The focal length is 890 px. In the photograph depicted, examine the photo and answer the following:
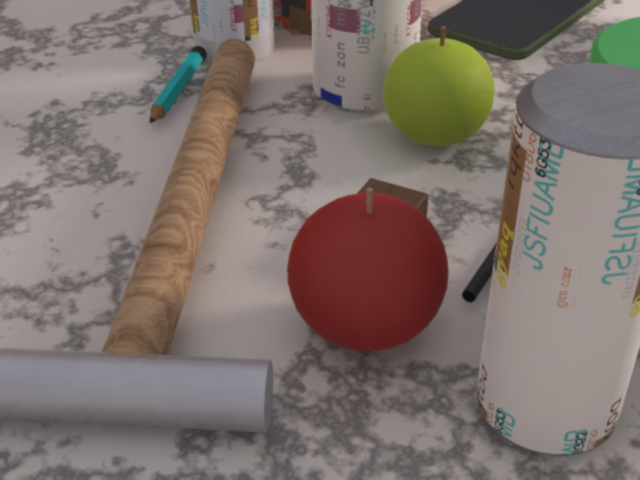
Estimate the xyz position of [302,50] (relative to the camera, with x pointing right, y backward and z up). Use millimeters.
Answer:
(-12, -597, 127)

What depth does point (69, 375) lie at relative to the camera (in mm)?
326

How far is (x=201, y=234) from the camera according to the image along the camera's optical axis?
1.349 ft

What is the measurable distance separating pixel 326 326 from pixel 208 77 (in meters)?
0.226

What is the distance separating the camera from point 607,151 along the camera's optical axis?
0.805 feet

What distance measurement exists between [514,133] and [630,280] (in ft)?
0.188

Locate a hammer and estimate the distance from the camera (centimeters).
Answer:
(155, 305), 35.8 centimeters

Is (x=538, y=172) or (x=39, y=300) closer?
(x=538, y=172)

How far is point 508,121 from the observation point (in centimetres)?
51.9

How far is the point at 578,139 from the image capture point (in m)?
0.248

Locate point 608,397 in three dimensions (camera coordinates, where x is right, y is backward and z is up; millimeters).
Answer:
(99, -307, -54)

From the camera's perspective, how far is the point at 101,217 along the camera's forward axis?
44.7cm

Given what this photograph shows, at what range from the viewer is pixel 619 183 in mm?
250

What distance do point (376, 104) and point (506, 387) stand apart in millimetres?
245

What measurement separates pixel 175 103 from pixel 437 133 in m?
0.167

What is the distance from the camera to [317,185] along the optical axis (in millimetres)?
468

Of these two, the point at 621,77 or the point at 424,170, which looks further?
the point at 424,170
